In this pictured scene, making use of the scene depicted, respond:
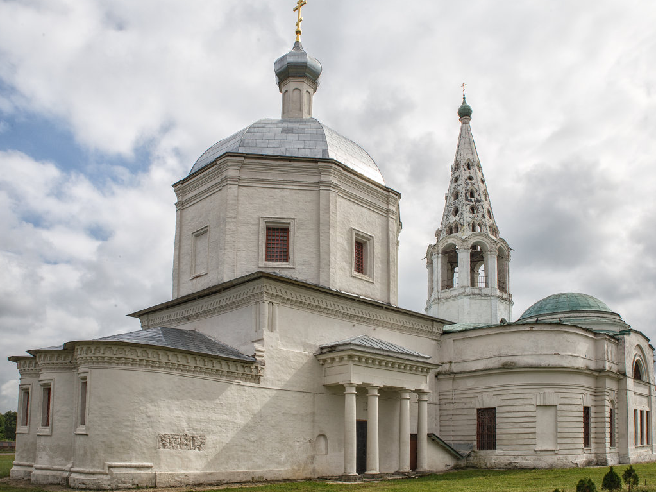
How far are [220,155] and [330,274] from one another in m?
5.76

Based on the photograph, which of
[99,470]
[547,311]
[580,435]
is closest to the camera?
[99,470]

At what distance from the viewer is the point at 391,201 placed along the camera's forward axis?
23.9m

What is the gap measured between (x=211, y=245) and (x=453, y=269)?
19429mm

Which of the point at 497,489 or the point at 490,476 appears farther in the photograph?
the point at 490,476

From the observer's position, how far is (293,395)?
18621 millimetres

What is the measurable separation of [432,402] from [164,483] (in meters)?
11.9

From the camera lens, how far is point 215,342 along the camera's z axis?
19192 mm

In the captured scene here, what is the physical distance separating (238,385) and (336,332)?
4.22 metres

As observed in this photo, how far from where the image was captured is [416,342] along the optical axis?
23666 mm

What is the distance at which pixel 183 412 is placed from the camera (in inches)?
637

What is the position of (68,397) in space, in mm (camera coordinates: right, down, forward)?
(-7366, 4292, 17876)

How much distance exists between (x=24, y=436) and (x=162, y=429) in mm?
6445

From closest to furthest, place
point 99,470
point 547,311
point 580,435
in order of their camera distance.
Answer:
1. point 99,470
2. point 580,435
3. point 547,311

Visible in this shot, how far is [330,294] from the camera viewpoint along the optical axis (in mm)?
20198

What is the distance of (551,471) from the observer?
20.5 meters

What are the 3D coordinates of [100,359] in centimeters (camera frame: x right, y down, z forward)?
(-566, 282, 1568)

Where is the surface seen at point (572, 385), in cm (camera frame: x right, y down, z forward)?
(881, 503, 2252)

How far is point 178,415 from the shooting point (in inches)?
633

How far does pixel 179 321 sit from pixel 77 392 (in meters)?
5.47

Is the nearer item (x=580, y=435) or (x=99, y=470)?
(x=99, y=470)

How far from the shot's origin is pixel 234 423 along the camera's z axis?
56.1 ft

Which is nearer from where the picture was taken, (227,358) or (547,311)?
(227,358)
